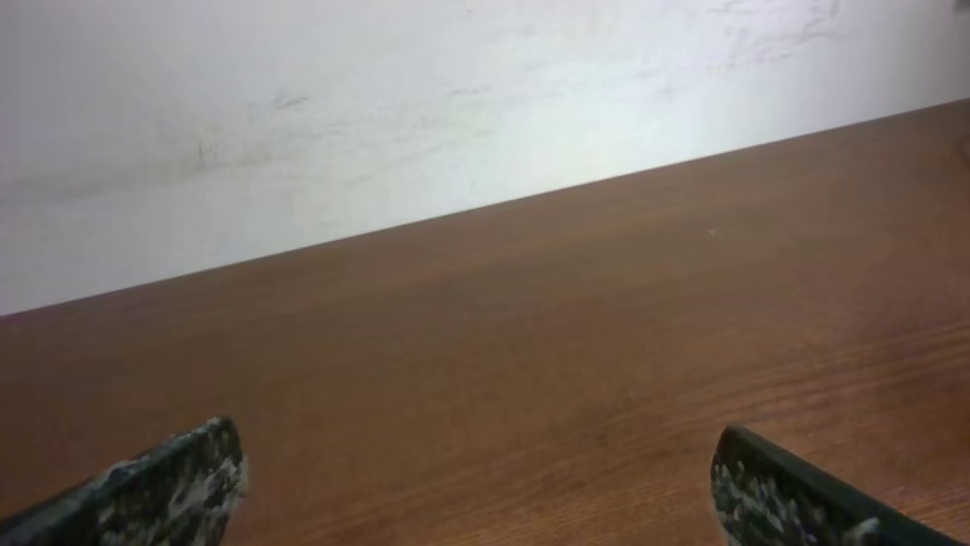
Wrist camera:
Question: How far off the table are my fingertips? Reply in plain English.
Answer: The tips are 17 cm up.

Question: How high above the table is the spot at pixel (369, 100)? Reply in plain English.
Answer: Its height is 15 cm.

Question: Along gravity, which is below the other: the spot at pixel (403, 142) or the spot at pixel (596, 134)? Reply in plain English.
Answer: The spot at pixel (596, 134) is lower.

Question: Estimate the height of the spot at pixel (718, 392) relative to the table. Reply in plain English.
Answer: It's 0 cm up.

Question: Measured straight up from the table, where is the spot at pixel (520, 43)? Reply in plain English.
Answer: Its height is 18 cm.

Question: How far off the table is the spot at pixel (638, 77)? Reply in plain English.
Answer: Its height is 12 cm.

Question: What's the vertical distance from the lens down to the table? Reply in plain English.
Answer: The camera is at 25 cm.

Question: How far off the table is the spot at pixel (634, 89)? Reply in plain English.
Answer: It's 11 cm up.

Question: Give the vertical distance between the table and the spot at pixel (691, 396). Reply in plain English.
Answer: Its height is 0 cm.

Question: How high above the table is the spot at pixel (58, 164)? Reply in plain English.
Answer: It's 15 cm up.

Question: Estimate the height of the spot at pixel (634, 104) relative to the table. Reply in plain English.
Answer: It's 9 cm up.

